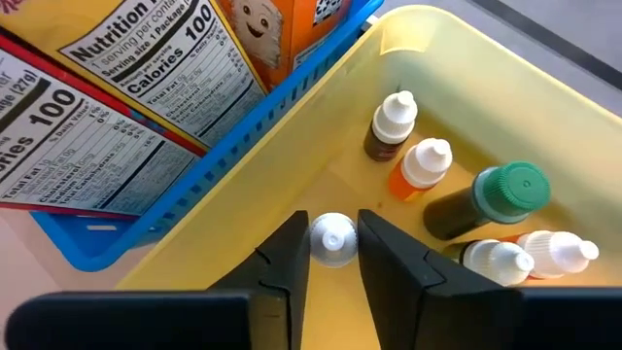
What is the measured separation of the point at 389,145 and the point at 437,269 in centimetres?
8.5

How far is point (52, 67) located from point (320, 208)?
11.5 centimetres

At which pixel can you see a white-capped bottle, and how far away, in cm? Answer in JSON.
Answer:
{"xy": [331, 238], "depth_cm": 9.7}

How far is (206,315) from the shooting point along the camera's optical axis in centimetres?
3.5

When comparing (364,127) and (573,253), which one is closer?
(573,253)

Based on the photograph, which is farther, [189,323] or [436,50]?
[436,50]

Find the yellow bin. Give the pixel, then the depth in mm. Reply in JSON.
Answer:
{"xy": [457, 58], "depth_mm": 118}

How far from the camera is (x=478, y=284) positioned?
0.193ft

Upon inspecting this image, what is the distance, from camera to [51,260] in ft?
0.495

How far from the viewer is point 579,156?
0.111 meters

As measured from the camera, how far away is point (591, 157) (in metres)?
0.108

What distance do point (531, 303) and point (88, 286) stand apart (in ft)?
0.575

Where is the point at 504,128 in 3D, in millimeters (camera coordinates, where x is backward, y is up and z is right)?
(-127, 18, 80)

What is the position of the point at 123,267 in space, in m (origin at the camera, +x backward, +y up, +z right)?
(-0.150, -0.045, -0.088)

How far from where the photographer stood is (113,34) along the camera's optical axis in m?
0.071

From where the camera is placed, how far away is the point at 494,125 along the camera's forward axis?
0.131 m

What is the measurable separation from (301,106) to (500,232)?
11.6 cm

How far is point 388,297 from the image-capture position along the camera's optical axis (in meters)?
0.076

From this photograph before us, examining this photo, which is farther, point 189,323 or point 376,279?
point 376,279
